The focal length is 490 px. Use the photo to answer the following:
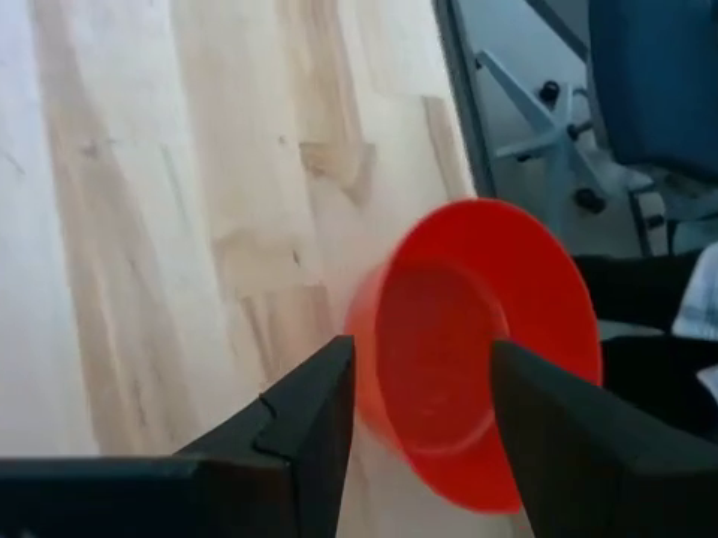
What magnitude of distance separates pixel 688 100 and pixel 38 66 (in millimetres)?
1053

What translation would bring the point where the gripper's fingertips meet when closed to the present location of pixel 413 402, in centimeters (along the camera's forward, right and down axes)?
(10.4, 0.9, 3.9)

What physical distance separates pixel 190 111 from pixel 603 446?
0.184m

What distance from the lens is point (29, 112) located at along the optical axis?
164 millimetres

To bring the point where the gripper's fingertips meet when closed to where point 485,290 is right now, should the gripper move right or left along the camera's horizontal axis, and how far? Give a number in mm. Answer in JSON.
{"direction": "right", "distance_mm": 46}

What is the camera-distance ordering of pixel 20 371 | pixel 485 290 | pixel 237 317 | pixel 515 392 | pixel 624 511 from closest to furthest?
pixel 624 511, pixel 515 392, pixel 20 371, pixel 237 317, pixel 485 290

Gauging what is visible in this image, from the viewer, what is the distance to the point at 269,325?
19.4cm

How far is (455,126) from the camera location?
26.7 centimetres

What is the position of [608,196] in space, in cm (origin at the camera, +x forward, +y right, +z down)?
(126.1, 66.4, -19.3)

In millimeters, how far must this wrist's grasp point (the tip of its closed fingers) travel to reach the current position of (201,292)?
105

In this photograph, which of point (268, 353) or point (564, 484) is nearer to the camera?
point (564, 484)

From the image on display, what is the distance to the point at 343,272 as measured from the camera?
21.6 cm

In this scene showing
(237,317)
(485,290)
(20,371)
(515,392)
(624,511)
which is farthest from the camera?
(485,290)

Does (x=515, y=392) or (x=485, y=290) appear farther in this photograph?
(x=485, y=290)

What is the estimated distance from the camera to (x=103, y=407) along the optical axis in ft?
0.526

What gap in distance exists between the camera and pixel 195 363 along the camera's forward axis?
17.7cm

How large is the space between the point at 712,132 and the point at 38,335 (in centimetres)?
112.8

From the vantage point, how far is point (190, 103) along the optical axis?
0.632ft

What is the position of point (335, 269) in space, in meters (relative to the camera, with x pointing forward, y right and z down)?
(0.213, -0.010, 0.000)

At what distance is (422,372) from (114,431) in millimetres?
123

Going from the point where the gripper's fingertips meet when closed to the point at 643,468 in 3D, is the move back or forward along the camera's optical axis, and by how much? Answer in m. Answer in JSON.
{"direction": "back", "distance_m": 0.055}

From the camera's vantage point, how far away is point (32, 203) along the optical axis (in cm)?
16.0

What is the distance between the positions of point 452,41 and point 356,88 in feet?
0.272

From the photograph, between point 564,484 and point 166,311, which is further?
point 166,311

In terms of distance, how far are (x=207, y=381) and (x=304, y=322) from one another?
4.5cm

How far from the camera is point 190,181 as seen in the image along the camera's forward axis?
0.188m

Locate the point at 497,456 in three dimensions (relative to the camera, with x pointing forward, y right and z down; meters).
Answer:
(0.203, 0.059, 0.080)
